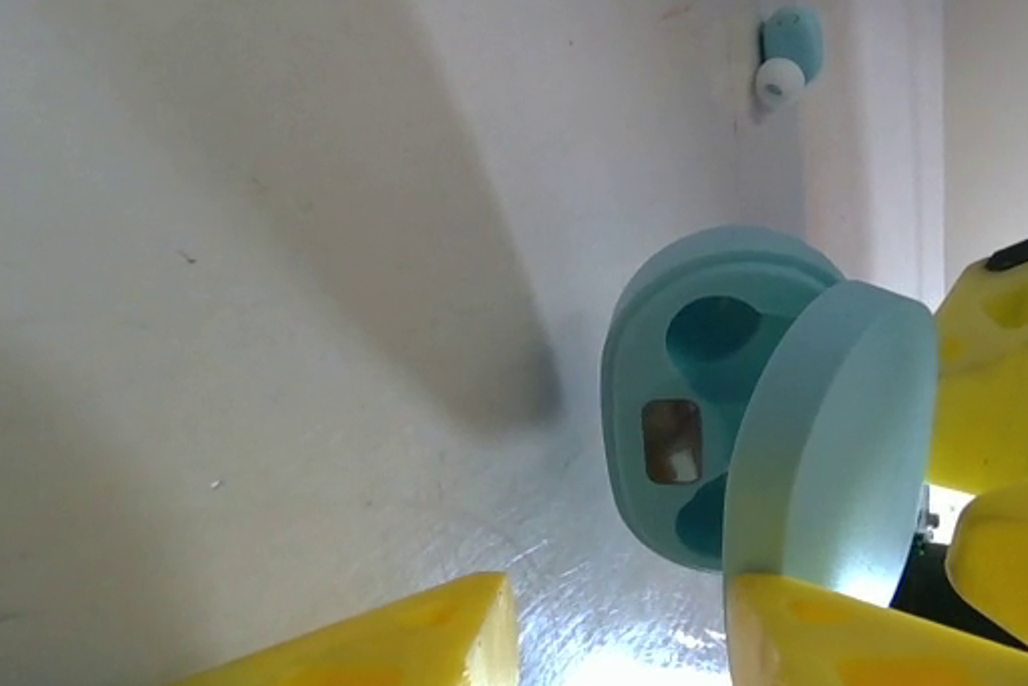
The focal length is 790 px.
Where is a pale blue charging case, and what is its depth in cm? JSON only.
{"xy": [666, 407], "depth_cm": 11.4}
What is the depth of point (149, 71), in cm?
6.8
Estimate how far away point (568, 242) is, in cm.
12.8
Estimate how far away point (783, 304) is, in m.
0.109
